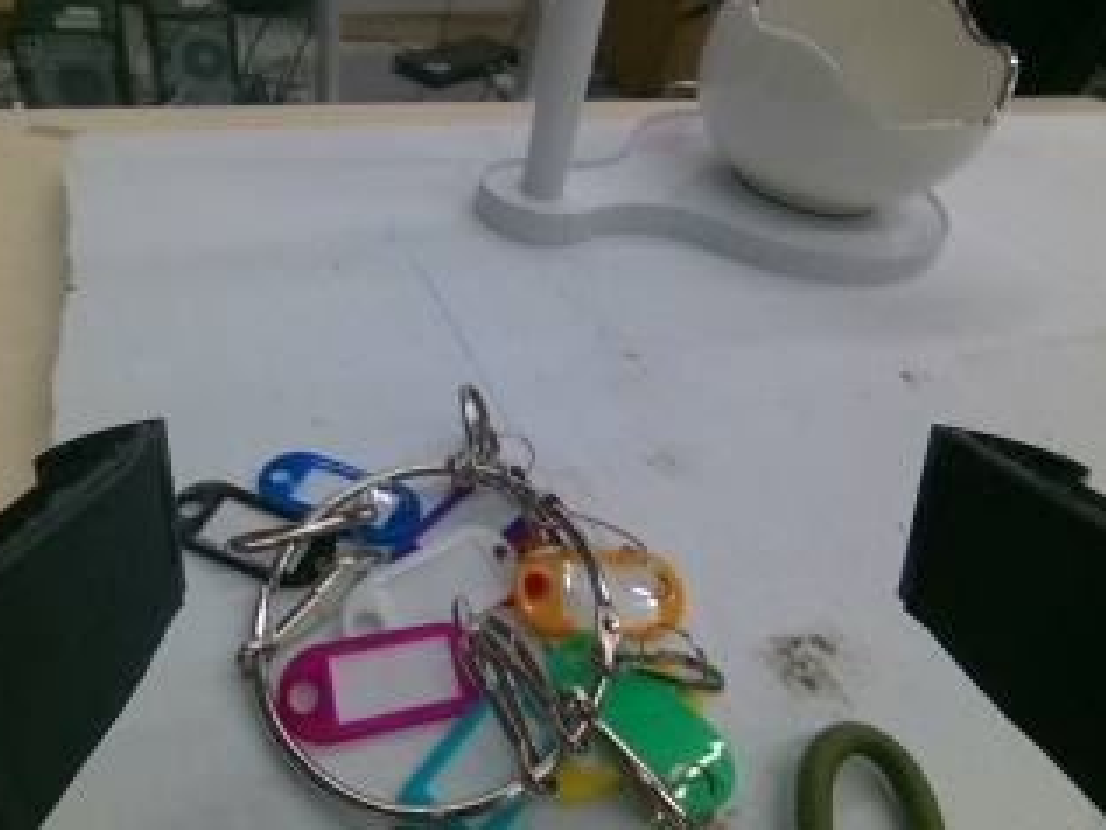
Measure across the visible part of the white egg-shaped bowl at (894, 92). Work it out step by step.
Actual span ≈ 13.1 cm
Edges: (701, 101), (1002, 101)
Apparent span = 1002 - 701 = 301 px
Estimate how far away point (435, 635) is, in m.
0.180
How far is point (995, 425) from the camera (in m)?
0.286
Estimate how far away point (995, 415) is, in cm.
29.1
